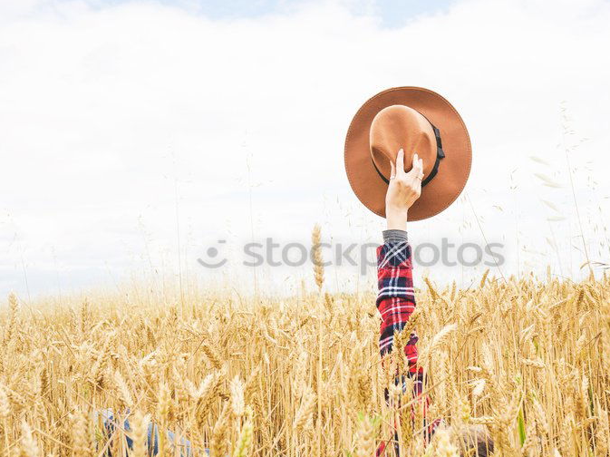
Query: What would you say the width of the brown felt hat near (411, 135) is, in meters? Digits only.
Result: 0.35
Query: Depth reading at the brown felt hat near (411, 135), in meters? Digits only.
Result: 1.66
